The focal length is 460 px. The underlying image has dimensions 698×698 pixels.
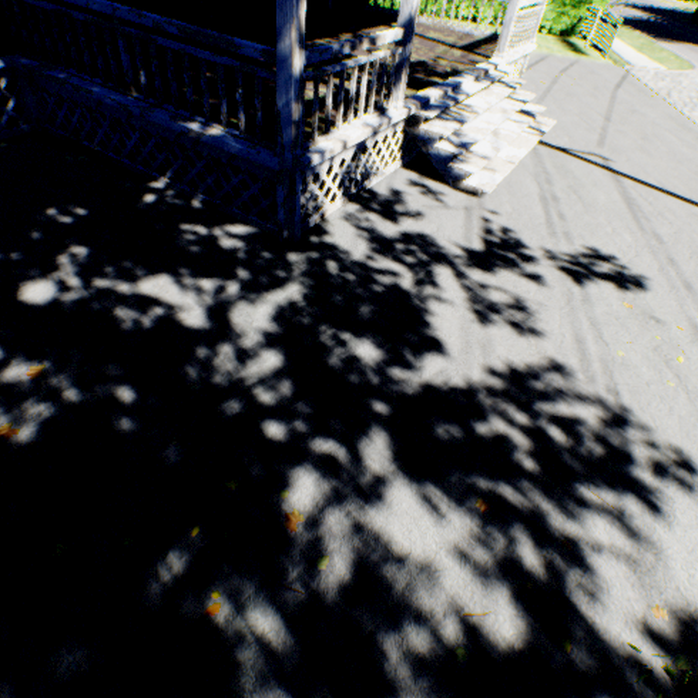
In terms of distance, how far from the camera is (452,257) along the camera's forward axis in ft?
19.0

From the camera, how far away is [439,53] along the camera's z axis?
9.66 meters

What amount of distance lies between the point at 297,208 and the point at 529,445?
3606 millimetres

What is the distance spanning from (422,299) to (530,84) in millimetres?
10968

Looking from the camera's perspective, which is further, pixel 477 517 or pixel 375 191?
pixel 375 191

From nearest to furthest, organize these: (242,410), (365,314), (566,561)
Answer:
(566,561)
(242,410)
(365,314)

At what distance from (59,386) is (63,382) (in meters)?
0.05

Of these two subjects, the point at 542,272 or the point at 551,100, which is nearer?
the point at 542,272

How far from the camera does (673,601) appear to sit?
3.14 metres

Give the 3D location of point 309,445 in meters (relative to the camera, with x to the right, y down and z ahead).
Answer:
(-0.31, 0.76, 3.70)

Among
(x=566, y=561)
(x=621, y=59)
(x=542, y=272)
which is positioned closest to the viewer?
(x=566, y=561)

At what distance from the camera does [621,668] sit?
2.84 m

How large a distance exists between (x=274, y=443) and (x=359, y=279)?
2341mm

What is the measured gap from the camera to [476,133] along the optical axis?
747 cm

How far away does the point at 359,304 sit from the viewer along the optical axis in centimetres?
497

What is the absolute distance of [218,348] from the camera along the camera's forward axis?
4.33 meters

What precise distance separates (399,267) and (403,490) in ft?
9.54

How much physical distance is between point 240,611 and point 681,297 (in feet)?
19.9

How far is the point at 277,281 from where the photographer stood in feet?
16.8

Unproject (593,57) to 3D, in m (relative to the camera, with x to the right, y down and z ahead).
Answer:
(9.12, -10.88, 16.15)

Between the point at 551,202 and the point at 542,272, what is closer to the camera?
the point at 542,272

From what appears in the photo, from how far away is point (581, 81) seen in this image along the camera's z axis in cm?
1327

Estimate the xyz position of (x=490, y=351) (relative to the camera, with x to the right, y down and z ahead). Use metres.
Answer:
(1.45, 0.01, 4.65)
